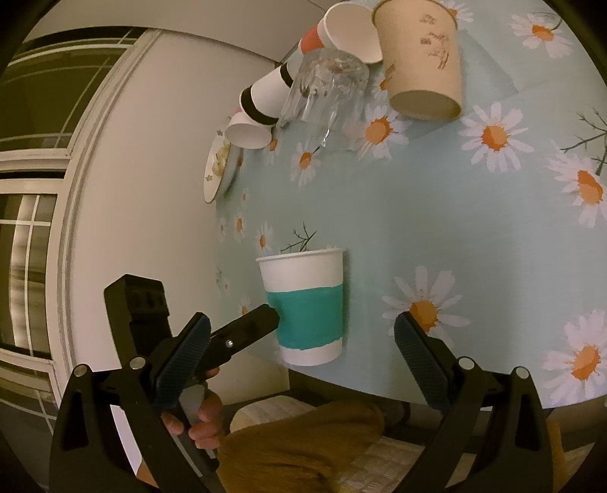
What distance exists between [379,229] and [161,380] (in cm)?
17.4

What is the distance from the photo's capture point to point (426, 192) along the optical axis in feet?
0.475

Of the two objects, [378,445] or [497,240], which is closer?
[497,240]

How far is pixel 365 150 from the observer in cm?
19.0

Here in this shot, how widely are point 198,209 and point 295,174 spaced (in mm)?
635

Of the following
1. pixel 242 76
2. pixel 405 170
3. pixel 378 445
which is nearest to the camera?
pixel 405 170

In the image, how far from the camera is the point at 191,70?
828 millimetres

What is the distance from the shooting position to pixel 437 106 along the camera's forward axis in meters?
0.109

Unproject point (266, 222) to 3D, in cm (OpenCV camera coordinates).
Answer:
(-4.9, -4.3, 33.2)

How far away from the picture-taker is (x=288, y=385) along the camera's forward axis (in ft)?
2.746

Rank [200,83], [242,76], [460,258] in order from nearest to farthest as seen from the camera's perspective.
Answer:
[460,258] → [200,83] → [242,76]

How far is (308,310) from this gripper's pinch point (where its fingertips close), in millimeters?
43

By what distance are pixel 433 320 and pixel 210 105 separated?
1169 mm

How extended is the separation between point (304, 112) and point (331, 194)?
0.087 m

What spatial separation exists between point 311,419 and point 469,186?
473mm

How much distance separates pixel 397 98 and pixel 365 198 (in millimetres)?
92

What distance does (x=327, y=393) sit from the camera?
2.166ft

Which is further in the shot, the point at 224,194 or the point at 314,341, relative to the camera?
the point at 224,194

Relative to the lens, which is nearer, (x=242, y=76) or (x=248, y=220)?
(x=248, y=220)

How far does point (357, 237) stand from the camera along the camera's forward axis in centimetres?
19.8

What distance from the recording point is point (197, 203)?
79.2 cm

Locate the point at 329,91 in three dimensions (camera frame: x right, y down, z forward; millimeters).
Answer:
(24, -135, 162)

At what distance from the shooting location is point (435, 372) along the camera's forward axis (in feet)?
0.217

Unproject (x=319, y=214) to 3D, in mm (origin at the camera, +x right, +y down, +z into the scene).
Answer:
(19, -39, 241)

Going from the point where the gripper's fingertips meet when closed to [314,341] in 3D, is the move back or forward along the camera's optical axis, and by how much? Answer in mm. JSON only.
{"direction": "forward", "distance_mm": 45}

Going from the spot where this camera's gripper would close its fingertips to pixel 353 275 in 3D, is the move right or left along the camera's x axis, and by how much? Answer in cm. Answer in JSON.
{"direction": "right", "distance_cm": 4.5}

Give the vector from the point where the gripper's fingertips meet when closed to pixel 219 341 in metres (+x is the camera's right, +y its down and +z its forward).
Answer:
(-0.055, 0.023, 0.011)
